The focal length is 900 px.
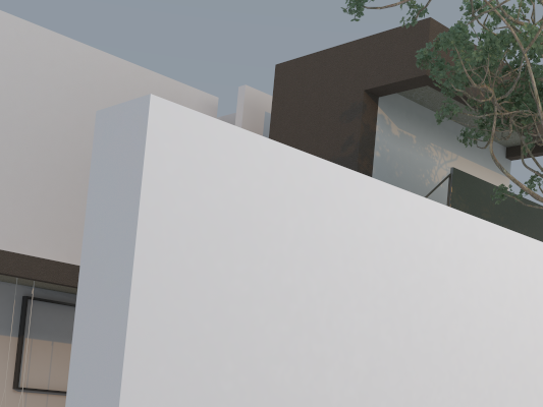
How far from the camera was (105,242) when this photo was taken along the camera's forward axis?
462 centimetres

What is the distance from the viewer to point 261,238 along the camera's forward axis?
502 centimetres

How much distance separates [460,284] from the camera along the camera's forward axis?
6333 mm

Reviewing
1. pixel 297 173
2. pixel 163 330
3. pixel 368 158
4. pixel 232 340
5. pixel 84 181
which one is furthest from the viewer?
pixel 84 181

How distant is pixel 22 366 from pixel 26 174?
104 inches

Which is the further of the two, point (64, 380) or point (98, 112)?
point (64, 380)

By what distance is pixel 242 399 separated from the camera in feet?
15.8

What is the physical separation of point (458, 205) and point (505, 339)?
4.94m

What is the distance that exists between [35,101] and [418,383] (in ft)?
27.9

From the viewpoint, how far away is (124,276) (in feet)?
14.6

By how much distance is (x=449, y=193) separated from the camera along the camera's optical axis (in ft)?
37.3

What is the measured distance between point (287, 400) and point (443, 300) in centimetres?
163

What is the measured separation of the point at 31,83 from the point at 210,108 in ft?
10.6

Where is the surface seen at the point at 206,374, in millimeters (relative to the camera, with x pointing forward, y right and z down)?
(4645, -342, 892)

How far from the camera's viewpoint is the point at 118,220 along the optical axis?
4572 mm

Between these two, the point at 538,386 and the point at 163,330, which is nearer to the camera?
the point at 163,330

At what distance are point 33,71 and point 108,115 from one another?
8459 mm

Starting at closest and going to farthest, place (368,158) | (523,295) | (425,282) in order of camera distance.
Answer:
(425,282) < (523,295) < (368,158)

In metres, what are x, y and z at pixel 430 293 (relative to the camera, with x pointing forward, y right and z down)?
(6.08, 1.07, 0.60)

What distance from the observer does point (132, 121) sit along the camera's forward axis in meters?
4.66

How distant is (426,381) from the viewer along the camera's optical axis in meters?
5.96

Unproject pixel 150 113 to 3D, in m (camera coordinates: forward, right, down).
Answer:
(4.58, -0.60, -0.44)

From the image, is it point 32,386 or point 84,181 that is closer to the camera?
point 32,386
